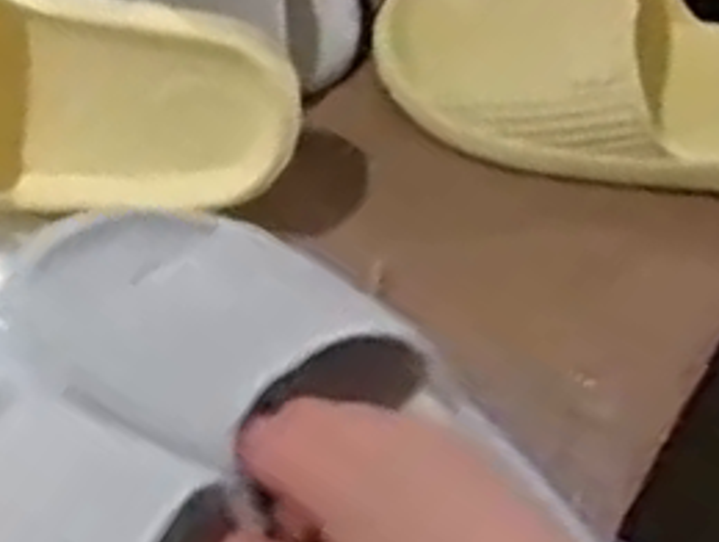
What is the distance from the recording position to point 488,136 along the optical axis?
725 mm

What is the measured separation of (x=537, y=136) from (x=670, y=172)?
62 mm

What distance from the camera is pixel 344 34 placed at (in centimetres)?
76.8

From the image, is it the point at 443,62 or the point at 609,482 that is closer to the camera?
the point at 609,482

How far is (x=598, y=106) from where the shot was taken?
2.317ft

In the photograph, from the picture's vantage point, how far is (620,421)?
2.117 ft

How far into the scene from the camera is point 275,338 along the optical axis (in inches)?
22.26

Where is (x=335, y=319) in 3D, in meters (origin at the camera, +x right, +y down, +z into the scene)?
(-0.009, 0.018, 0.574)

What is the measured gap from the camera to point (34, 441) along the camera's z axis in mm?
557

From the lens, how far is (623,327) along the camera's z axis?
0.692 metres

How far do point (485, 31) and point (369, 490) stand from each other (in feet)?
0.908

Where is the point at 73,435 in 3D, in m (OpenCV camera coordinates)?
(-0.102, 0.059, 0.556)

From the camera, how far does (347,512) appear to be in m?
0.528

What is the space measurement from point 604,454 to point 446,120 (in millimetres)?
180

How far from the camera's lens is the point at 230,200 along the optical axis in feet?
2.204

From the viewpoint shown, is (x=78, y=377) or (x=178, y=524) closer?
(x=178, y=524)

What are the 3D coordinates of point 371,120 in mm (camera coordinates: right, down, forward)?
(6, -73, 751)

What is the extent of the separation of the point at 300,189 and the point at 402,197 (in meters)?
0.048

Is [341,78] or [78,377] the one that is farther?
[341,78]

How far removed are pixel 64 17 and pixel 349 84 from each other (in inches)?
7.11

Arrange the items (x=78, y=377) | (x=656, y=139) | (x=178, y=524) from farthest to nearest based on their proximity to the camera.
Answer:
(x=656, y=139), (x=78, y=377), (x=178, y=524)

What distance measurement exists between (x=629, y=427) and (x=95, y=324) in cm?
21.9

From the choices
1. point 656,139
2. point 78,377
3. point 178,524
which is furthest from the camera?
point 656,139
